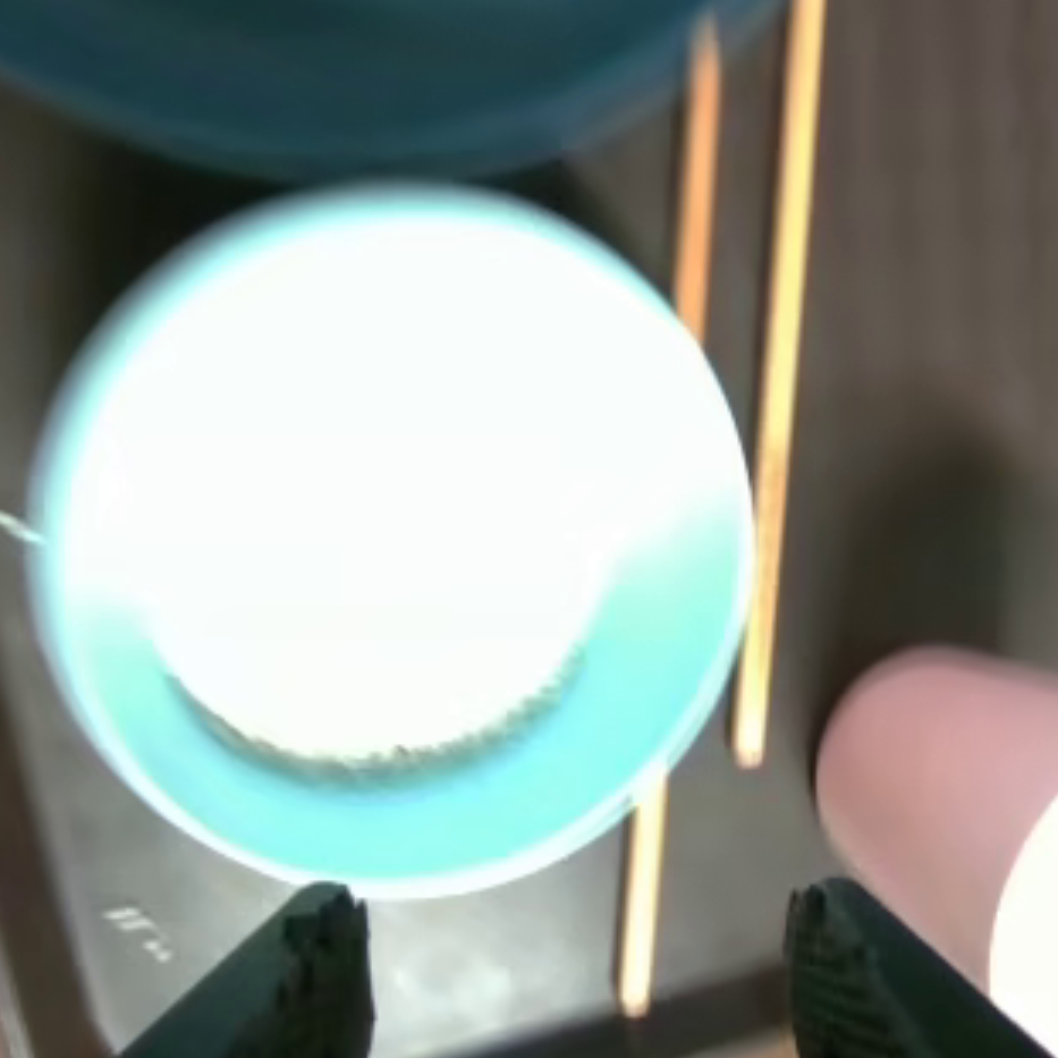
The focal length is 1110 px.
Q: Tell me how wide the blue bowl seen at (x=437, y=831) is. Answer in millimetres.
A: 119 mm
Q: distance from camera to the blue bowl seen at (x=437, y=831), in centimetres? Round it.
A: 21 cm
